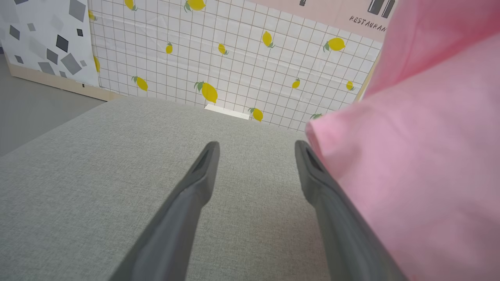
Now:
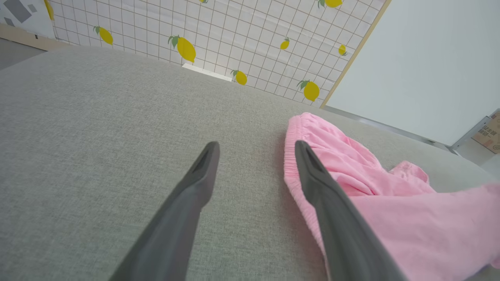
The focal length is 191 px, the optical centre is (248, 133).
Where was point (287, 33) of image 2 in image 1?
[298, 74]
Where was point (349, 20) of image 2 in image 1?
[353, 60]
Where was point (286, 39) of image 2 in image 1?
[297, 79]
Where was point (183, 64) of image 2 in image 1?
[206, 104]
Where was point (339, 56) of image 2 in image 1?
[347, 91]
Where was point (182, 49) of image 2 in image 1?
[206, 92]
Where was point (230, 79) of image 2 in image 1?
[248, 115]
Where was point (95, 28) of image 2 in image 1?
[133, 77]
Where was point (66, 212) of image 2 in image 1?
[141, 223]
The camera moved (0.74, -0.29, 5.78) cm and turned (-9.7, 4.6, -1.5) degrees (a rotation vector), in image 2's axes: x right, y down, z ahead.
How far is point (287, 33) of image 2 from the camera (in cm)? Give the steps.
Match in image 1: (298, 74)
Lens distortion: small
Corrected for the turn = (298, 74) rotated by (9.7, -4.6, 1.5) degrees = (287, 39)
Parallax in y = 39 - 33 = 6 px, too small to triangulate
Depth by eye: about 73.8 cm
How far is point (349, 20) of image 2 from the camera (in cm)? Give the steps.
Match in image 1: (353, 60)
Lens distortion: small
Corrected for the turn = (353, 60) rotated by (9.7, -4.6, 1.5) degrees = (344, 27)
Parallax in y = 27 - 20 = 7 px, too small to triangulate
Depth by eye: about 70.2 cm
